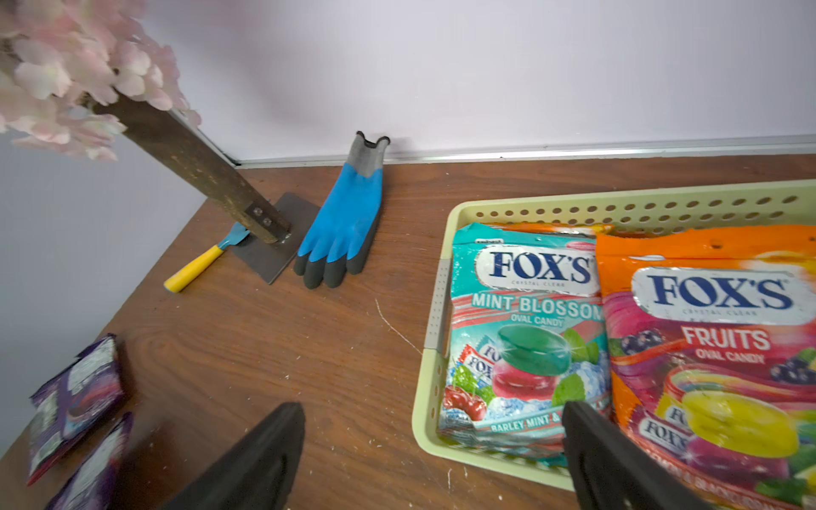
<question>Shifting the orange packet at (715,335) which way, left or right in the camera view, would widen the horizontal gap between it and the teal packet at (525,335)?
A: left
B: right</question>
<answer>B</answer>
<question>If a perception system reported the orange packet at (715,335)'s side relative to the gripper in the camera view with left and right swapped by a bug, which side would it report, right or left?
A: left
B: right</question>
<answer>A</answer>
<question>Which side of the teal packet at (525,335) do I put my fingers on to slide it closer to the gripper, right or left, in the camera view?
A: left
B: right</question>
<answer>B</answer>
